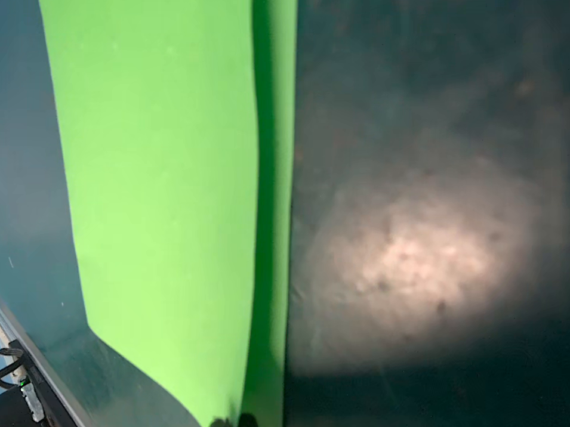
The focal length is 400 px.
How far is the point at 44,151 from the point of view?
0.150 metres

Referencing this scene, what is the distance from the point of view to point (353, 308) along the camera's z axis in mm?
69

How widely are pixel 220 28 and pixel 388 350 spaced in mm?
56

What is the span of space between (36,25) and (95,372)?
0.532 ft

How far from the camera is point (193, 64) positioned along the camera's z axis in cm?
7.4

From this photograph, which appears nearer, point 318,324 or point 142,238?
point 318,324

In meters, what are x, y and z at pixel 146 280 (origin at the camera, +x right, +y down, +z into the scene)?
(-0.043, 0.019, 0.119)

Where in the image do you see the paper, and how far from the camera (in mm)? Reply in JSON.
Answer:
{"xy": [160, 129], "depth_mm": 87}

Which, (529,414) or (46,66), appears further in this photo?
(46,66)

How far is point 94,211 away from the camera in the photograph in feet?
0.427

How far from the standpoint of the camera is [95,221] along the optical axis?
0.439ft

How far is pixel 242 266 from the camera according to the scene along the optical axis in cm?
8.5

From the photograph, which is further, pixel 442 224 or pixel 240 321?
pixel 240 321

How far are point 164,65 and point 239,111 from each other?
21 millimetres

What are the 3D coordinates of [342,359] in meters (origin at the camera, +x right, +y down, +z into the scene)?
(0.010, 0.024, 0.074)

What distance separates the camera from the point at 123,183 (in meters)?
0.108

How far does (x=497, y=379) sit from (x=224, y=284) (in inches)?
2.13

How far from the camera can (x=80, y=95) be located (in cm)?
10.9
